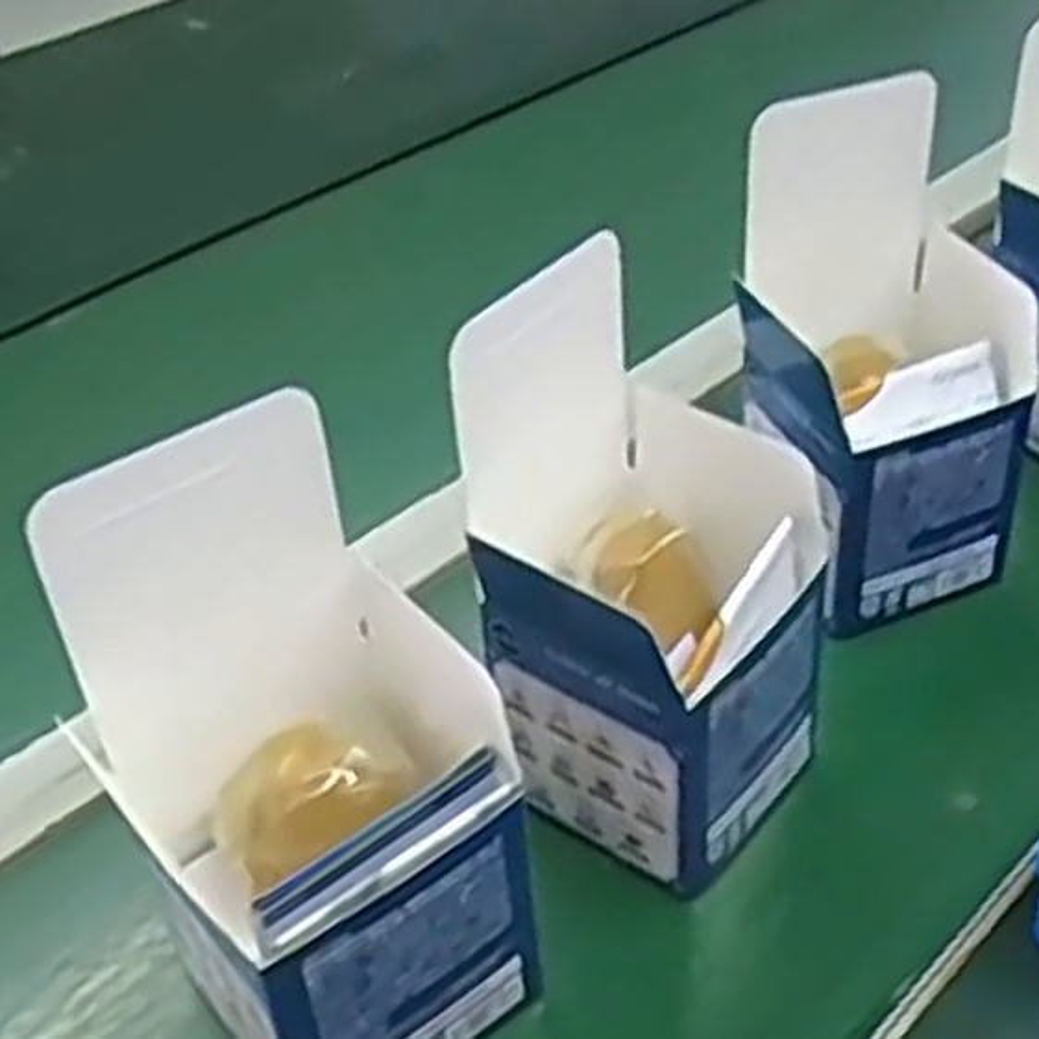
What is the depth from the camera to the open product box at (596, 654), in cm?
45.8
